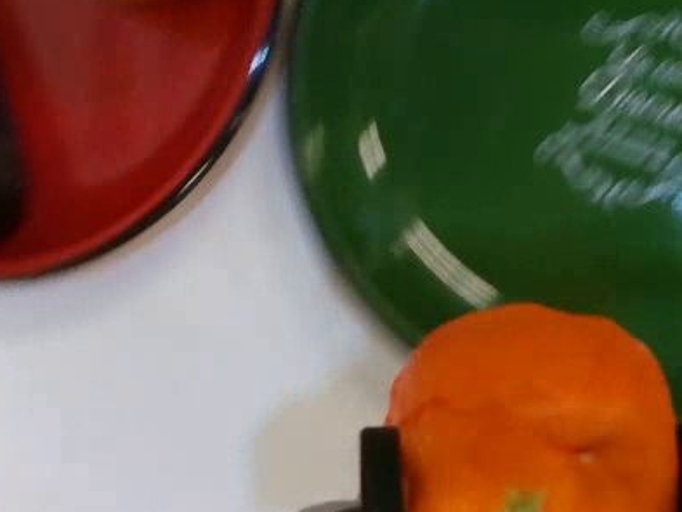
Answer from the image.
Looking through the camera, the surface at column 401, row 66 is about 14.8 inches away.
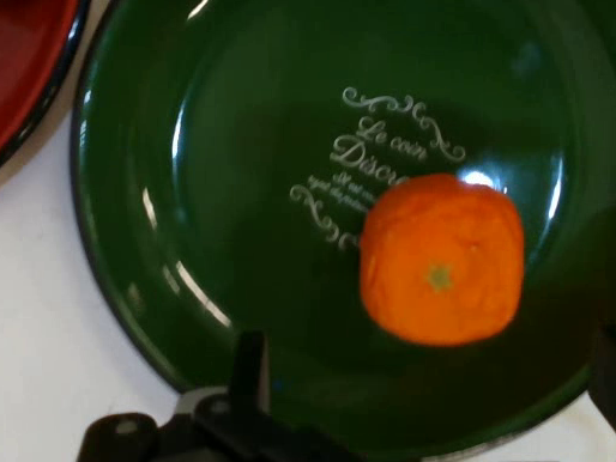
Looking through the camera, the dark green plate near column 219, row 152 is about 11.9 inches away.
